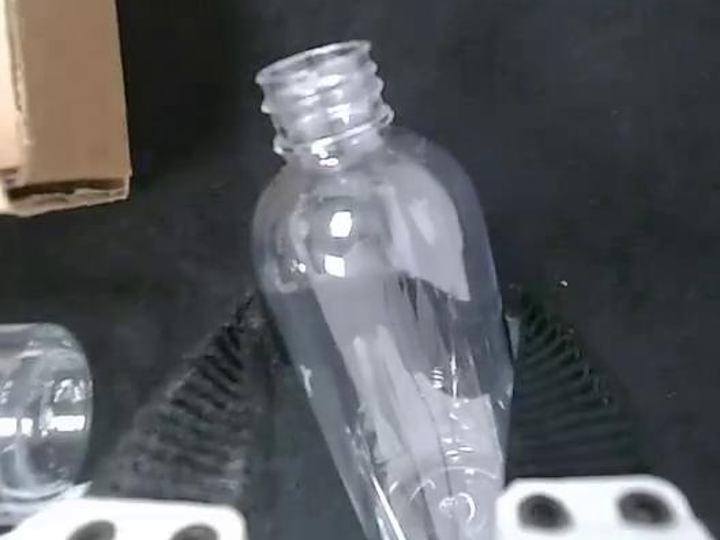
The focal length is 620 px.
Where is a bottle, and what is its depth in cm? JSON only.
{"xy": [374, 259], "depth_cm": 11.8}
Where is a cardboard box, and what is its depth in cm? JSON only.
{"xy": [52, 116], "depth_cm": 10.7}
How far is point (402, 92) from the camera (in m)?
0.15
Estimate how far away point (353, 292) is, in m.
0.12
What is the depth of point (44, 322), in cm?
15.3
